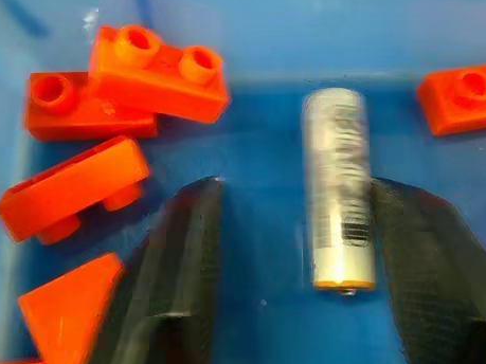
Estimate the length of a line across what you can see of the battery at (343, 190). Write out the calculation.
True span ≈ 1.5 cm
Edge pixels: (307, 192), (369, 189)
Span in pixels = √((369 − 307)² + (192 − 189)²) = 62 px
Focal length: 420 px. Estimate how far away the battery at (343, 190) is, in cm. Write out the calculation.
Distance = focal length × true span / span in pixels = 420 × 1.5 / 62 = 10.2 cm
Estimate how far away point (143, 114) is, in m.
0.10
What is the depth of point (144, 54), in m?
0.09
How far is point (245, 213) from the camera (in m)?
0.11
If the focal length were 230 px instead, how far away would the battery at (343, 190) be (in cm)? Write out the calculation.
Distance = focal length × true span / span in pixels = 230 × 1.5 / 62 = 5.6 cm
